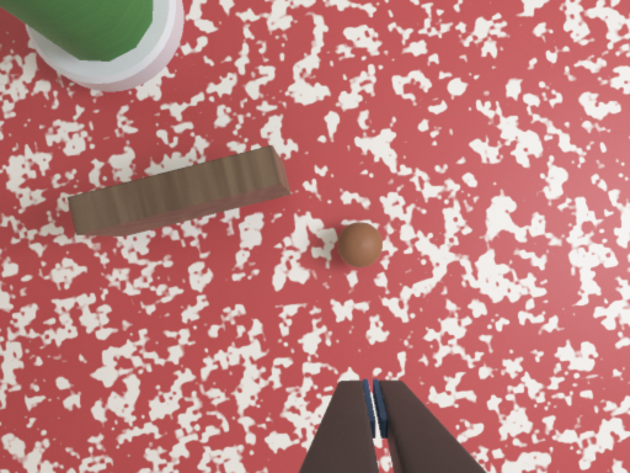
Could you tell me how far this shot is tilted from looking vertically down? 2 degrees
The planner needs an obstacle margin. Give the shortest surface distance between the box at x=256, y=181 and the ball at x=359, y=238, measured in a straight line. 37 mm
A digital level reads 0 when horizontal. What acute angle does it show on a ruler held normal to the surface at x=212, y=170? 90 degrees
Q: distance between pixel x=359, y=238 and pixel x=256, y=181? 70 mm
